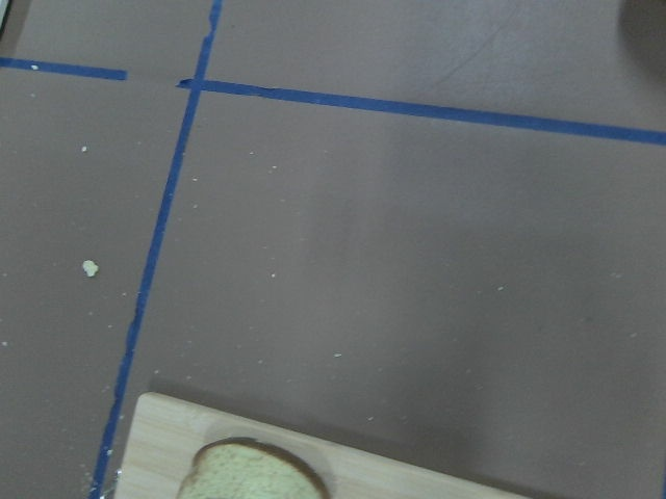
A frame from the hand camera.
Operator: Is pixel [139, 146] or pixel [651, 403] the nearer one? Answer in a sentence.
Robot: Comparing how far pixel [139, 146] and pixel [651, 403] are from the camera, the nearer is pixel [651, 403].
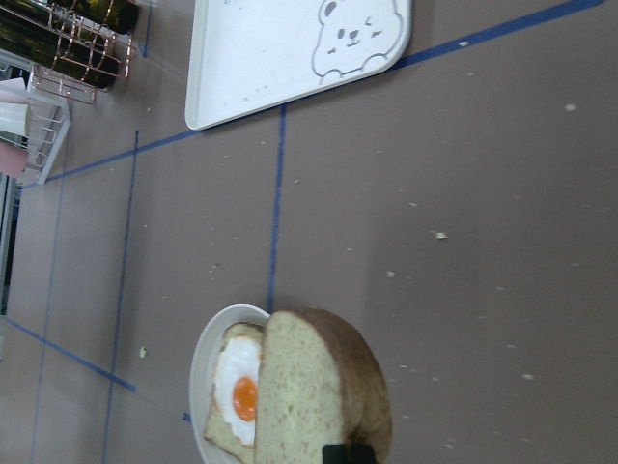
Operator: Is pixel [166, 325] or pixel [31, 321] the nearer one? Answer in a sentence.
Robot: Comparing how far pixel [166, 325] and pixel [31, 321] are from the camera, the nearer is pixel [166, 325].
